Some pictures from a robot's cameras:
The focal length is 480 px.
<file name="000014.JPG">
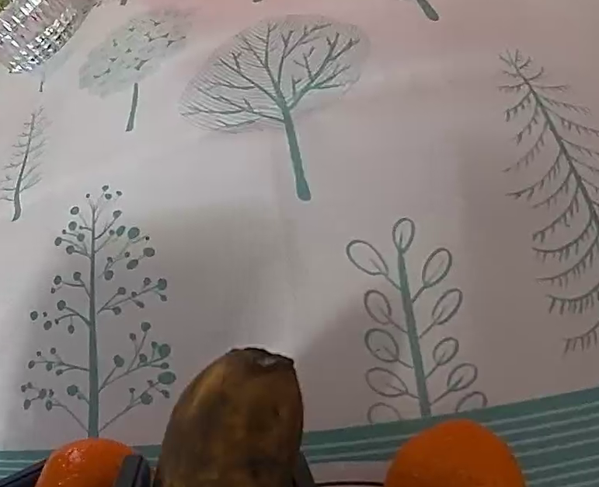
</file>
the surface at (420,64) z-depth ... 21 cm
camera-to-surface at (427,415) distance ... 14 cm
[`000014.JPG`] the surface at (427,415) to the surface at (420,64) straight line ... 15 cm
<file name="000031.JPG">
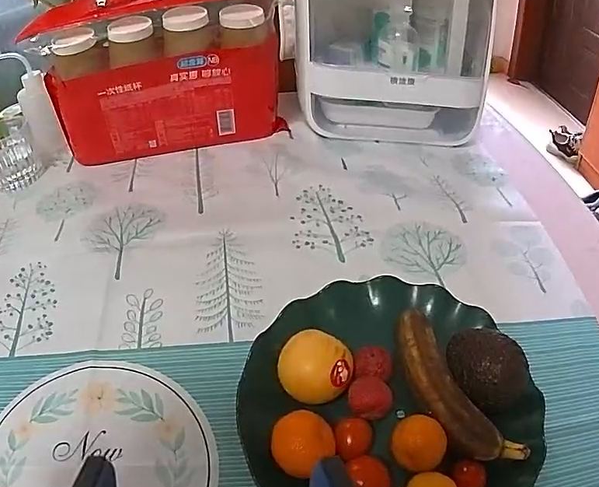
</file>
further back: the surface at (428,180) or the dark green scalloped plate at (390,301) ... the surface at (428,180)
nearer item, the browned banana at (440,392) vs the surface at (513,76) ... the browned banana at (440,392)
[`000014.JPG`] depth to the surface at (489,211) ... 17 cm
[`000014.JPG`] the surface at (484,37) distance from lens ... 21 cm
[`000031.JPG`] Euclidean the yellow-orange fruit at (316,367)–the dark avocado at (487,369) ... 13 cm
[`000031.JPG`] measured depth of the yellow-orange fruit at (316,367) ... 32 cm
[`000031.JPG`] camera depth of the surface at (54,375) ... 36 cm
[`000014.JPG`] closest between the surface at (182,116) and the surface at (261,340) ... the surface at (261,340)
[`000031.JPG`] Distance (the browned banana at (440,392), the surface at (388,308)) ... 11 cm
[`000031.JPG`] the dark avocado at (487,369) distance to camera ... 32 cm
